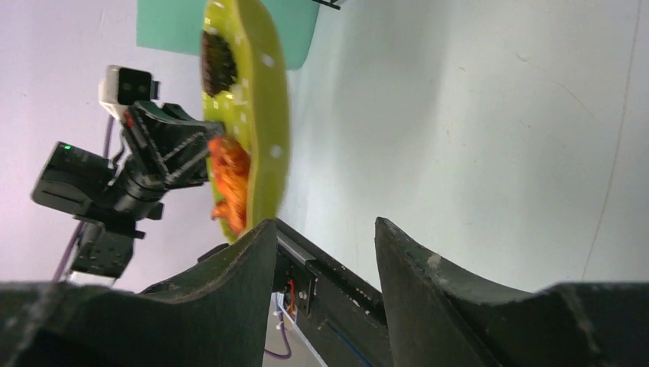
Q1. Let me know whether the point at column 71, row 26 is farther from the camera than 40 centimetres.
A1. yes

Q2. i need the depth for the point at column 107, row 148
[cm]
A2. 69.6 centimetres

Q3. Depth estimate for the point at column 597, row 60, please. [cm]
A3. 20.2 centimetres

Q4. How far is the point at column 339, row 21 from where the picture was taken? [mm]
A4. 480 millimetres

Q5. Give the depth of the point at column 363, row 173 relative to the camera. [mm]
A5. 416 millimetres

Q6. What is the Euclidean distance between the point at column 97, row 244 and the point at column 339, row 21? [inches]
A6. 17.0 inches

